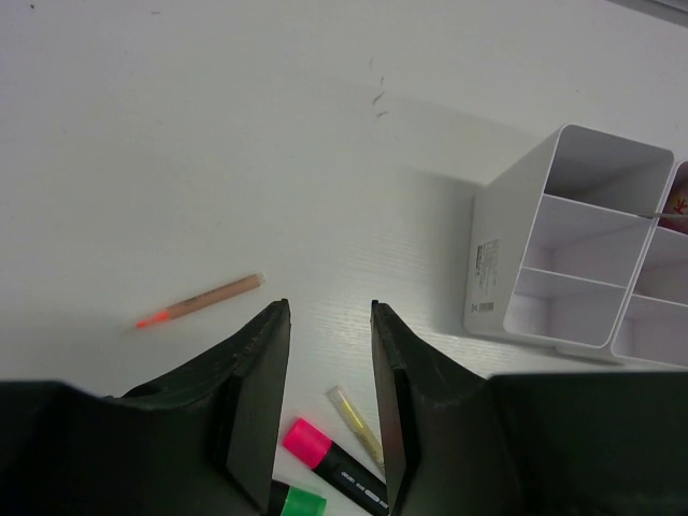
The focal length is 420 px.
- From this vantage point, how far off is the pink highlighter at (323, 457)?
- It's 12.9 inches away.
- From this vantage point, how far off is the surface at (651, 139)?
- It's 18.9 inches away.
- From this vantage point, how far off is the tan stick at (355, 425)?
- It's 13.7 inches away.
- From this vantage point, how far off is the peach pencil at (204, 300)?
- It's 13.5 inches away.
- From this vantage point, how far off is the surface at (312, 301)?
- It's 14.4 inches away.
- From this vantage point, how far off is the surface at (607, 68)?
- It's 19.2 inches away.
